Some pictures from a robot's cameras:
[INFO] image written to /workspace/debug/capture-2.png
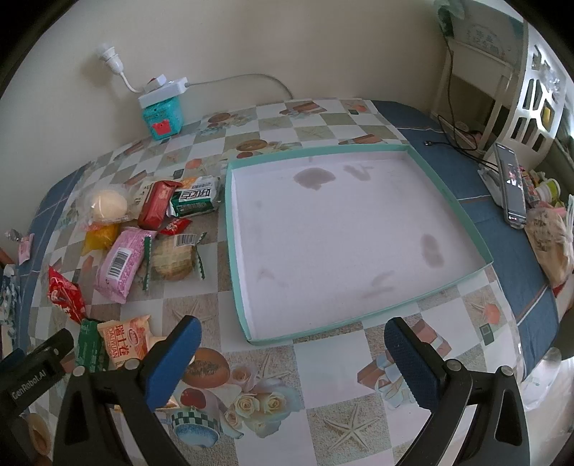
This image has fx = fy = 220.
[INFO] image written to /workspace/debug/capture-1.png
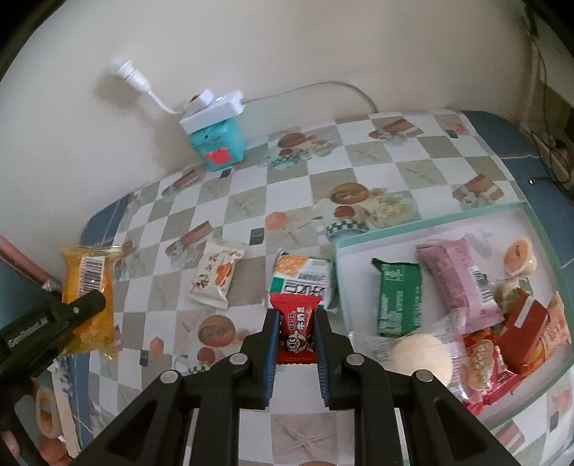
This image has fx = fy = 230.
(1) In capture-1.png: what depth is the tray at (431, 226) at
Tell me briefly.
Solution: About 21.5cm.
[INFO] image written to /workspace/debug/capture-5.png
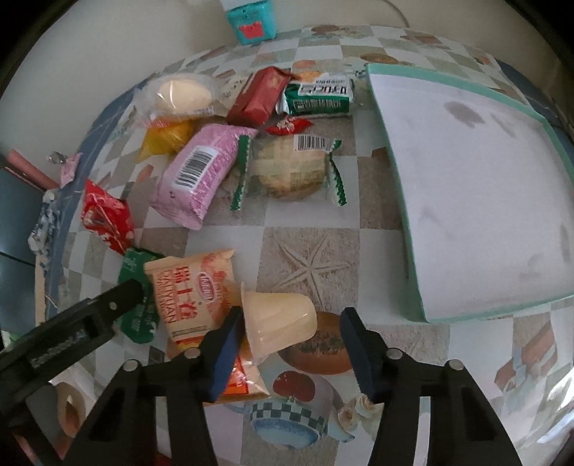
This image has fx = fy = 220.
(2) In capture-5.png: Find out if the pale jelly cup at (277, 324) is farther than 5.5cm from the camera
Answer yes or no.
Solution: yes
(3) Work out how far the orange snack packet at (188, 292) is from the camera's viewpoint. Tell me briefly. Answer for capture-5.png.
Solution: 11.6cm, roughly.
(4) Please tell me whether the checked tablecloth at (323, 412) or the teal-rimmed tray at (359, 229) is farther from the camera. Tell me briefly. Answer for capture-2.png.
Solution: That would be the teal-rimmed tray.
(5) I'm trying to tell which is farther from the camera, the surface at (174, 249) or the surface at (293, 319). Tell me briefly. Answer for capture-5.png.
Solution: The surface at (174, 249) is the more distant one.
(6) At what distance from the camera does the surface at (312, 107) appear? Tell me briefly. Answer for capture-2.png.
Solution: The camera is 41.4cm from the surface at (312, 107).
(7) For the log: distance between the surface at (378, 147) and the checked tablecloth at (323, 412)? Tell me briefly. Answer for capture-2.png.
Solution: My estimate is 34.6cm.
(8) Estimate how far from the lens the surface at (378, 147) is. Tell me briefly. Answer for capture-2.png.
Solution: The camera is 29.4cm from the surface at (378, 147).
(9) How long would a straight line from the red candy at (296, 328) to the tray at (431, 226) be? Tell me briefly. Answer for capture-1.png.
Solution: approx 19.6cm
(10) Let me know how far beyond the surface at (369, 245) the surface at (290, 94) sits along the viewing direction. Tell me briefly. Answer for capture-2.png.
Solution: Just about 20.9cm.
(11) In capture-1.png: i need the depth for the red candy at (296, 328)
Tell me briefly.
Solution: 10.8cm.
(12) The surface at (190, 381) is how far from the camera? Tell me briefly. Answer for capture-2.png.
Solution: Estimated at 16.1cm.
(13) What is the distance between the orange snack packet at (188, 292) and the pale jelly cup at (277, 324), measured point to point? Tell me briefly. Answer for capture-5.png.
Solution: 5.5cm or so.
